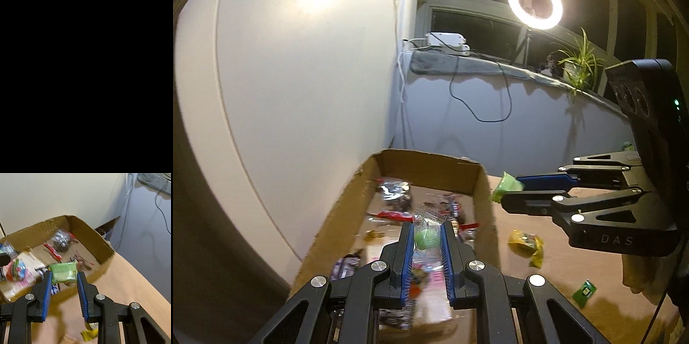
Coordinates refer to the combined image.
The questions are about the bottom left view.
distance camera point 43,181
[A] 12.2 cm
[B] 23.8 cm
B
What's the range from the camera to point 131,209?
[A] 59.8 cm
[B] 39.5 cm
A
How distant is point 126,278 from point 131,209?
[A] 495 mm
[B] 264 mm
A
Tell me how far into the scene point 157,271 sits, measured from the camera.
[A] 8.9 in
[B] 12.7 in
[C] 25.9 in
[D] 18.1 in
C
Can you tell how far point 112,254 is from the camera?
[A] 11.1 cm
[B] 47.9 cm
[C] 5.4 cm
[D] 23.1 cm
D
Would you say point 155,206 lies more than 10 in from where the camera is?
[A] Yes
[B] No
A
